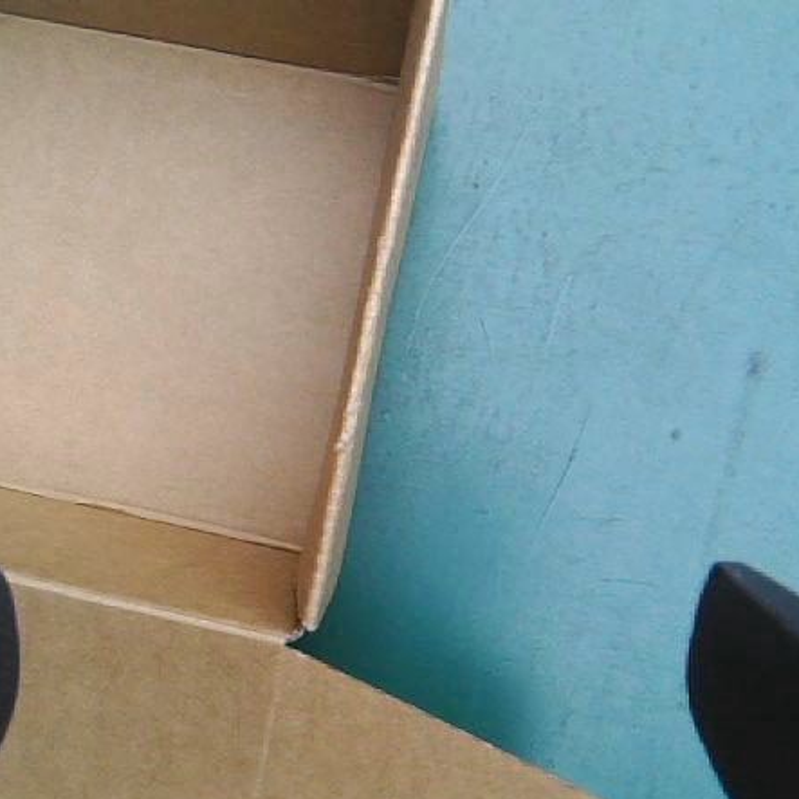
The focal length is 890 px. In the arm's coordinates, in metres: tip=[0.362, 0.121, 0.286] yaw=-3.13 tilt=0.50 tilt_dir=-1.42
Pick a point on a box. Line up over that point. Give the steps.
Box: pixel (80, 280)
Where the gripper would land: (381, 551)
Gap right in the image ≈ -0.115 m
Gap up in the image ≈ 0.098 m
Image right, in the arm's axes = (cos(yaw), sin(yaw)) = (cos(-3.13), sin(-3.13)) = (-1.000, -0.012)
Image up, in the arm's axes = (-sin(yaw), cos(yaw)) = (0.012, -1.000)
Move = gap right × image right + gap up × image up = -0.115 × (-1.000, -0.012) + 0.098 × (0.012, -1.000) = (0.116, -0.097) m
New position = tip + move = (0.362, 0.121) + (0.116, -0.097) = (0.478, 0.024) m
Length of the move = √(0.116² + (-0.097)²) = 0.151 m
Lined up before moving (within 0.02 m)? 0.151 ≥ 0.02, so no
